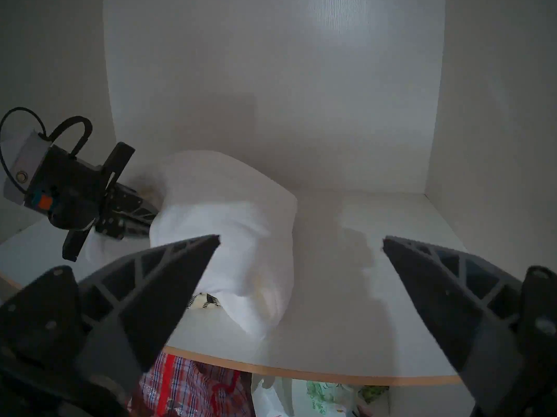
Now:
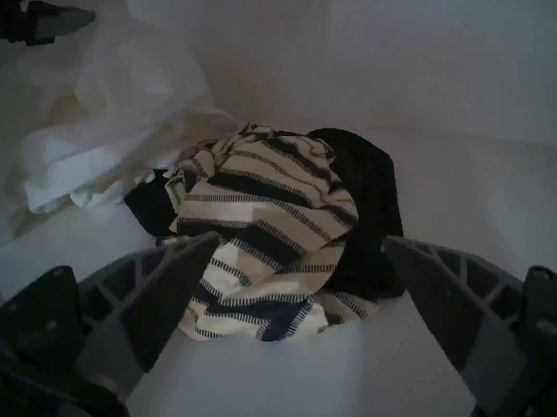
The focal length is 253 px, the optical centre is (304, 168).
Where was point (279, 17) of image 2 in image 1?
[223, 115]
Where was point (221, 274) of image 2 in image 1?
hidden
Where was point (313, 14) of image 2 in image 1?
[245, 116]
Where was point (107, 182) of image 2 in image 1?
hidden
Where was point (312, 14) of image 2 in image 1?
[245, 115]
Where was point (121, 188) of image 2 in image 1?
hidden
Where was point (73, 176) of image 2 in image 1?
hidden
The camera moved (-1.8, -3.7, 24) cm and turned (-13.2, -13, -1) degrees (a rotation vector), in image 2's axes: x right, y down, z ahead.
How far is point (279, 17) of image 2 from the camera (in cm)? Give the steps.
Same point in image 1: (223, 115)
Lens distortion: too large to triangulate
Estimated depth ≈ 44.3 cm
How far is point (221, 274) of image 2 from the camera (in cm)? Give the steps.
Same point in image 1: hidden, so can't triangulate
Estimated depth ≈ 15.7 cm
